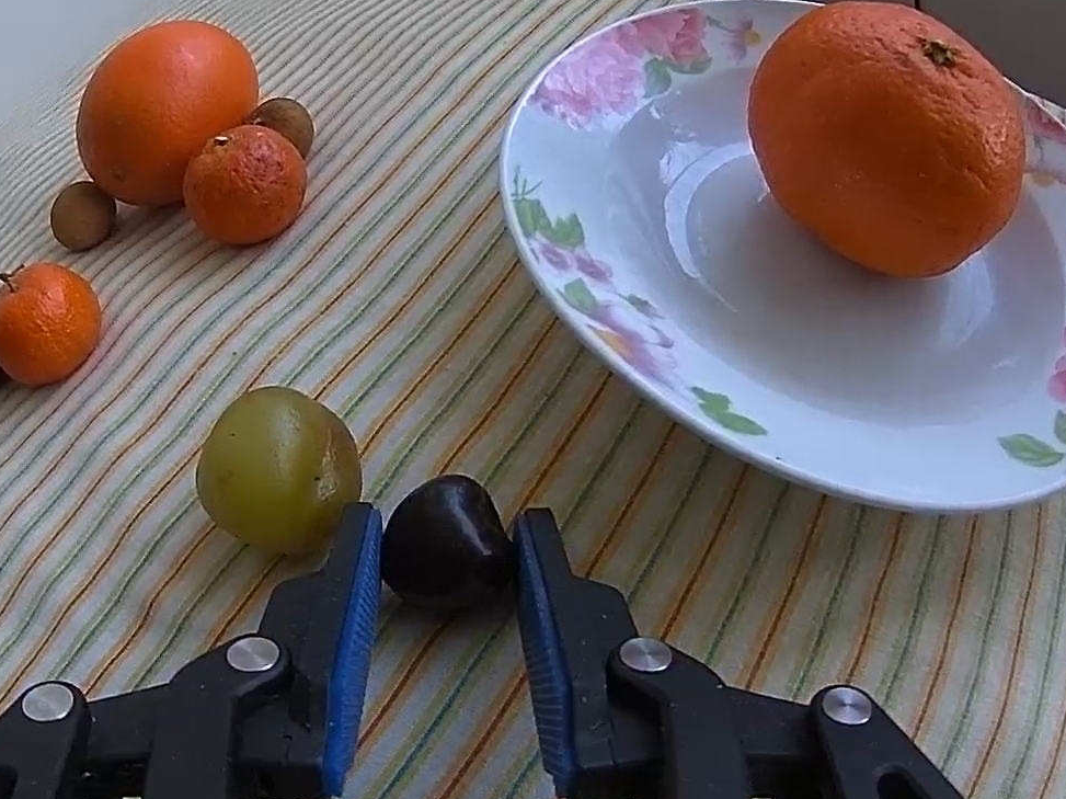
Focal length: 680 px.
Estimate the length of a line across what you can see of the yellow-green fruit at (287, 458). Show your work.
Physical size ≈ 3.1 cm
Edge pixels: (236, 536), (323, 406)
Size in pixels = √((323 - 236)² + (536 - 406)²) = 156 px
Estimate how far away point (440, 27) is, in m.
0.27
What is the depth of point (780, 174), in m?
0.14
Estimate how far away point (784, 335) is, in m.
0.14
